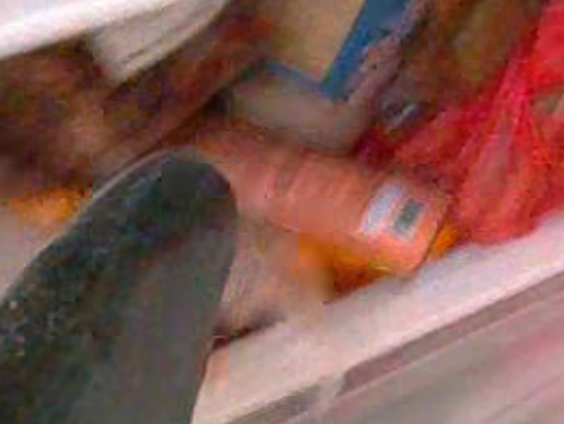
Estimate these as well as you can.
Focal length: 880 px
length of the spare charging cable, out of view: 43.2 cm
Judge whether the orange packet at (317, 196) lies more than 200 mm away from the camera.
yes
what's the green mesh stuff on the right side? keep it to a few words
it's red, not green, and looks like netting
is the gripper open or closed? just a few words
can't tell, only one finger shows
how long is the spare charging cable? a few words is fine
43.2 cm
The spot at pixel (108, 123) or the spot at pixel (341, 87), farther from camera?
spot at pixel (341, 87)
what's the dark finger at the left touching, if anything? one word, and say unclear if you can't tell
unclear
